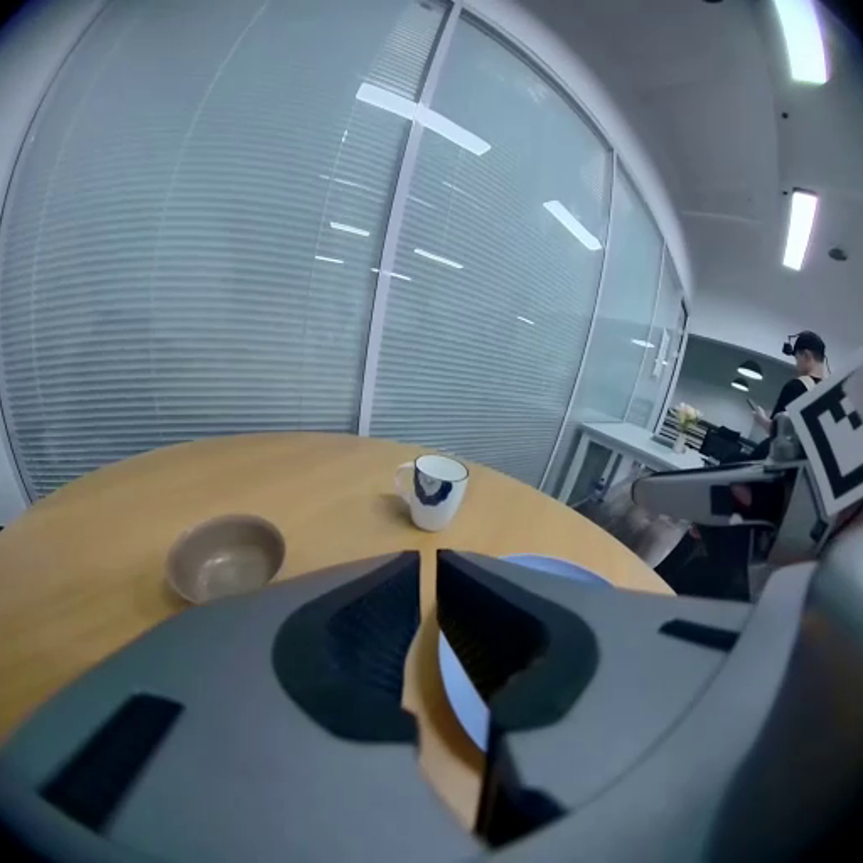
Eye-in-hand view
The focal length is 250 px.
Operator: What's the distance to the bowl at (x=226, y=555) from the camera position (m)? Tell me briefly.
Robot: The bowl at (x=226, y=555) lies at roughly 0.223 metres from the camera.
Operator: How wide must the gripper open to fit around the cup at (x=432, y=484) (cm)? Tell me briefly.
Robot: Side to side, the width of the cup at (x=432, y=484) is about 9.1 centimetres.
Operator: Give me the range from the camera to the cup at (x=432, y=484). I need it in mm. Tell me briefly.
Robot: The estimated depth of the cup at (x=432, y=484) from the camera is 324 millimetres.
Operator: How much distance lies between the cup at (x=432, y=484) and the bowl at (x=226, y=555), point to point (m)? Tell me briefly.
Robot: The estimated distance from the bowl at (x=226, y=555) to the cup at (x=432, y=484) is 0.259 metres.
